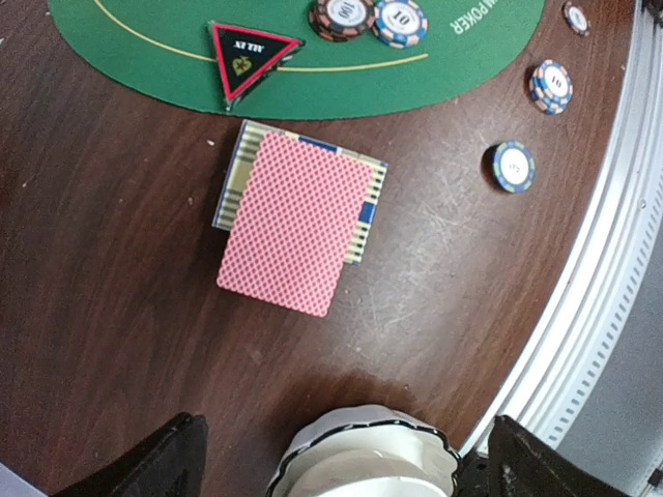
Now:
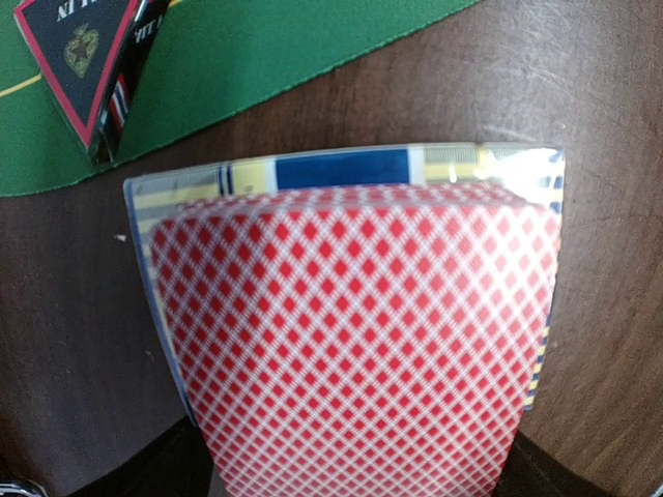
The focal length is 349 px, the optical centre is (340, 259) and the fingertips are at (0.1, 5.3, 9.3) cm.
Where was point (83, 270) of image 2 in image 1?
[178, 149]
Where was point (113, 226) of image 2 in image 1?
[209, 136]
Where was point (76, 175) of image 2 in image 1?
[204, 108]
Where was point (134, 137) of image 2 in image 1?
[241, 108]
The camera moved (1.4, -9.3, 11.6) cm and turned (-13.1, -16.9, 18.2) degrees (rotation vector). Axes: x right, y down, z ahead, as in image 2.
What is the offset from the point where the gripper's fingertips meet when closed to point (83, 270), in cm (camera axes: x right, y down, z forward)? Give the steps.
Match in image 1: (178, 149)
Lens distortion: significant, but it mostly cancels in the depth
With the camera's turn undone = (178, 149) rotated by (13.1, 16.9, -18.2) degrees = (245, 112)
Disparity in x = 245 - 83 = 162 px
Pixels from centre = 245 - 340 = -95 px
Depth = (focal length × move right - pixels from centre × move ahead) / disparity = (349 × 1.4 - (-95) × 11.6) / 162 = (488.6 - (-1102)) / 162 = 1590.6 / 162 = 9.8 cm
Right of the camera ≈ -8.9 cm
Down from the camera ≈ 0.4 cm
Offset = (right, down, depth) - fingertips = (-8.9, 0.4, 9.8) - (0.1, 5.3, 9.3) = (-9.0, -4.9, 0.5) cm
Between the fingers? no
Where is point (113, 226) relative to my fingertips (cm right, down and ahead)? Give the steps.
Match in image 1: (209, 136)
Lens distortion: significant, but it mostly cancels in the depth
With the camera's turn undone = (209, 136) rotated by (13.1, 16.9, -18.2) degrees = (265, 87)
Disparity in x = 265 - 113 = 152 px
Pixels from centre = 265 - 340 = -75 px
Depth = (focal length × move right - pixels from centre × move ahead) / disparity = (349 × 1.4 - (-75) × 11.6) / 152 = (488.6 - (-870)) / 152 = 1358.6 / 152 = 8.9 cm
Right of the camera ≈ -6.8 cm
Down from the camera ≈ -1.0 cm
Offset = (right, down, depth) - fingertips = (-6.8, -1.0, 8.9) - (0.1, 5.3, 9.3) = (-6.9, -6.3, -0.4) cm
Between the fingers? no
